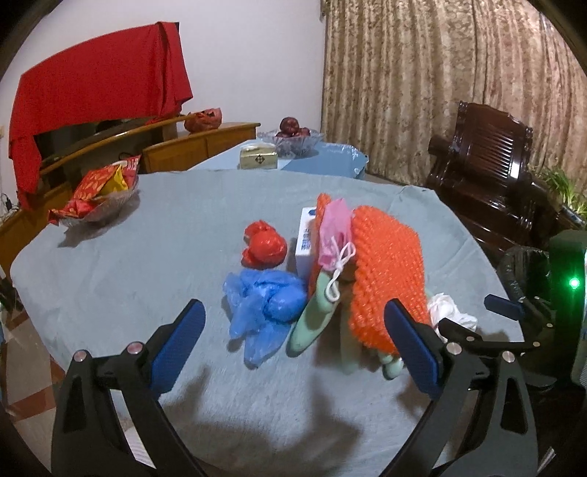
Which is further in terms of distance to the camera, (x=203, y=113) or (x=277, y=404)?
(x=203, y=113)

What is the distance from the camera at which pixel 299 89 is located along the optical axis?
2005 millimetres

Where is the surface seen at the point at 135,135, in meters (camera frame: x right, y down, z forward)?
(-1.066, -0.704, 1.103)

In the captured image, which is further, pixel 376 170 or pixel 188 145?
pixel 376 170

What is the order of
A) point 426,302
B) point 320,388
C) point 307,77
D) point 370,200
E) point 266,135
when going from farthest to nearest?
point 307,77 > point 266,135 > point 370,200 > point 426,302 > point 320,388

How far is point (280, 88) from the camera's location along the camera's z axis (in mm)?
1848

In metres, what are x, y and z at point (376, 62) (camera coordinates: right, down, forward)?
(0.820, -1.809, 1.638)

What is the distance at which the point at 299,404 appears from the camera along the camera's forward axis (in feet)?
0.51

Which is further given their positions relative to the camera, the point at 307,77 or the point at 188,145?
the point at 307,77

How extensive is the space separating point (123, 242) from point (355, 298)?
43.1 cm

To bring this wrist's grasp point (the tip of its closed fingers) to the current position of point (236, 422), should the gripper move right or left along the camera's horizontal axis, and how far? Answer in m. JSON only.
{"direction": "left", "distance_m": 0.049}

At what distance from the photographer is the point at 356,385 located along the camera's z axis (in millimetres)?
169

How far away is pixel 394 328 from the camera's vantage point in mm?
98

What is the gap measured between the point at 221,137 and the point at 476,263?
1.45 m

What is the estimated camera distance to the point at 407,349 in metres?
0.08

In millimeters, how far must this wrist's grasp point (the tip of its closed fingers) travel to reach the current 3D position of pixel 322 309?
51

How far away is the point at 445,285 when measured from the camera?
10.37 inches

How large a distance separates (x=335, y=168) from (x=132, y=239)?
61.4 centimetres

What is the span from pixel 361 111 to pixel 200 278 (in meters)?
2.39

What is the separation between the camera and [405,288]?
18.3 cm

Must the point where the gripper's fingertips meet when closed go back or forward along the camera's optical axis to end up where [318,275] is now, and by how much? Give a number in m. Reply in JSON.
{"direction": "forward", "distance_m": 0.081}

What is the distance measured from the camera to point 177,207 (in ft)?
1.52

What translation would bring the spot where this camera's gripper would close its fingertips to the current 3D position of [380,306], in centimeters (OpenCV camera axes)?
(6.2, 1.3, 2.2)

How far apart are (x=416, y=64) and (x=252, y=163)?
80.58 inches

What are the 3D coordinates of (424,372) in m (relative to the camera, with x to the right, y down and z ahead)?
(0.049, 0.050, 0.065)

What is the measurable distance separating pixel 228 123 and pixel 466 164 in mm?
1909

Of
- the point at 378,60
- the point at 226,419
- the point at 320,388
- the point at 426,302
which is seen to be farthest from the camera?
the point at 378,60
